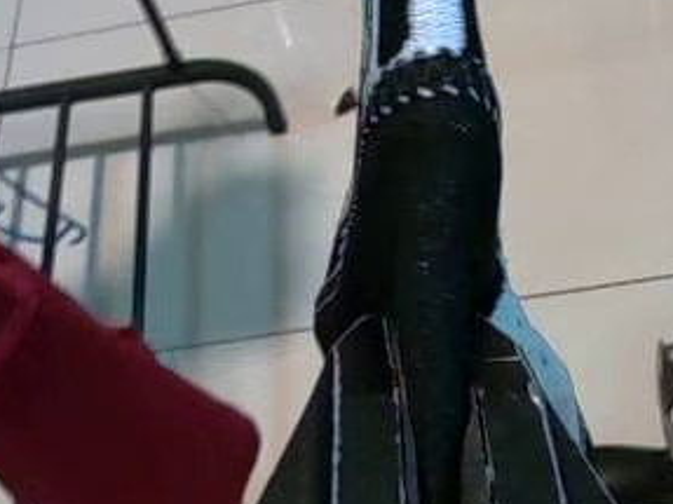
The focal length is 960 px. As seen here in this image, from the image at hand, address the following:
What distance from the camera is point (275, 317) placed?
1.041m

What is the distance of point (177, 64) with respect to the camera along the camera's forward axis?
3.615 ft

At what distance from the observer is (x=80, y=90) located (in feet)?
3.627

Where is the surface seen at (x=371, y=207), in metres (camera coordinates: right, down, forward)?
(0.004, -0.005, 0.109)

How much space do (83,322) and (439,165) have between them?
1.155 ft

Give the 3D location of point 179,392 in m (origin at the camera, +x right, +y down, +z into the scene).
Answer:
(-0.080, 0.071, 0.491)

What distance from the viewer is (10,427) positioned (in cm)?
44.4

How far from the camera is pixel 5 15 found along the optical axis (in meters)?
1.381

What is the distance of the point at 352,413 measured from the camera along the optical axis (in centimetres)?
8.1

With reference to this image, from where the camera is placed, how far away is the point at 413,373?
88 mm

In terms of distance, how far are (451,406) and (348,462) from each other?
0.013 meters

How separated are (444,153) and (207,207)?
1.041 m

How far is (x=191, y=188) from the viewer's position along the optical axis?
115.4 cm

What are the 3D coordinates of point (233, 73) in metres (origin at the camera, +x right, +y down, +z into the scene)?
(-0.121, -0.209, 1.111)

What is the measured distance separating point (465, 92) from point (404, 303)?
31 mm

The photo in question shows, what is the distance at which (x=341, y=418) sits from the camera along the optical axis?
81mm
